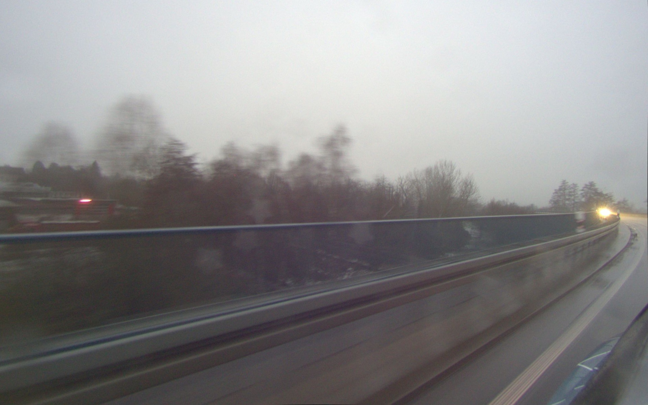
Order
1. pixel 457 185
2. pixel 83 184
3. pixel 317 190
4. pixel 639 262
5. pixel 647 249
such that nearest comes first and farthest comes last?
pixel 639 262 → pixel 647 249 → pixel 83 184 → pixel 317 190 → pixel 457 185

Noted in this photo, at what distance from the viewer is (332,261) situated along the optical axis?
82.2 ft

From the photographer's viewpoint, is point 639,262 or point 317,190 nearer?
point 639,262

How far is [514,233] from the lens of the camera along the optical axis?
8798mm

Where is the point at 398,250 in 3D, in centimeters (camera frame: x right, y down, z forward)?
(610, 382, 2583)

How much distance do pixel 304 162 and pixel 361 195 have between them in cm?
620

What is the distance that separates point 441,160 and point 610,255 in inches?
2480

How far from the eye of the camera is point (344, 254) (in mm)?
24253

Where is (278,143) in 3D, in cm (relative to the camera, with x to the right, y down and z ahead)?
(-330, -423, 2689)

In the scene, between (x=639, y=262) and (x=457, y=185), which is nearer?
(x=639, y=262)

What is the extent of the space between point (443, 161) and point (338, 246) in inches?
2045

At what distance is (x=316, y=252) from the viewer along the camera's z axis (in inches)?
1010

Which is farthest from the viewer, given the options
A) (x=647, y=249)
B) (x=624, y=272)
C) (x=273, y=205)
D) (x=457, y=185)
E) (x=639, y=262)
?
(x=457, y=185)

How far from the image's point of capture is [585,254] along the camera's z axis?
9.17 m

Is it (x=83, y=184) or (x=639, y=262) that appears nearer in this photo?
(x=639, y=262)

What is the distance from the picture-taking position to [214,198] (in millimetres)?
30968

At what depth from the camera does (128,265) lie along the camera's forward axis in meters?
22.0

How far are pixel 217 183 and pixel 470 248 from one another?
28.4 meters

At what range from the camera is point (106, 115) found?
21.8 m

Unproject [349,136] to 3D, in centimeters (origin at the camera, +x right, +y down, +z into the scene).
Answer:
(225, -453, 2522)

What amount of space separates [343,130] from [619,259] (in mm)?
18204

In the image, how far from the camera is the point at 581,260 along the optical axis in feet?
27.6

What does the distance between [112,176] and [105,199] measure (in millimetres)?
1873
